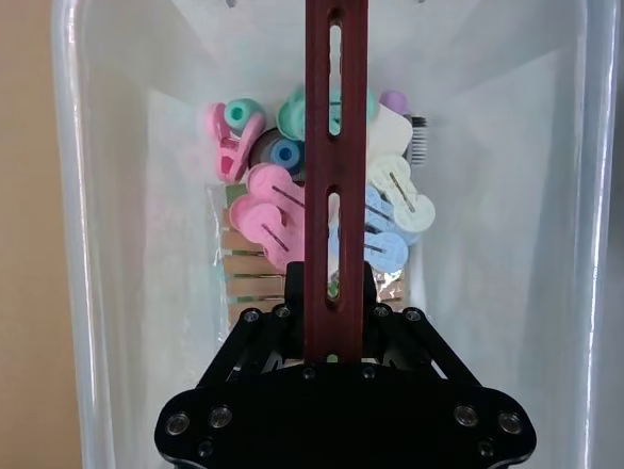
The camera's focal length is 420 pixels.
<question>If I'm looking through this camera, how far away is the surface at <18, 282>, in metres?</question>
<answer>0.370 m</answer>
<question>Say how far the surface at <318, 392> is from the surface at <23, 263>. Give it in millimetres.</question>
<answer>363 mm</answer>
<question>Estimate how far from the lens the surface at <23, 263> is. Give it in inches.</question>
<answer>14.5 in</answer>
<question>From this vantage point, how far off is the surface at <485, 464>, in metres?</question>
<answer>0.099 m</answer>
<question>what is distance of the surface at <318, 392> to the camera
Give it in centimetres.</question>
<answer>11.6 cm</answer>
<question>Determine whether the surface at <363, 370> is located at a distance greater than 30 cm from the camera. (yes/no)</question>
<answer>no</answer>
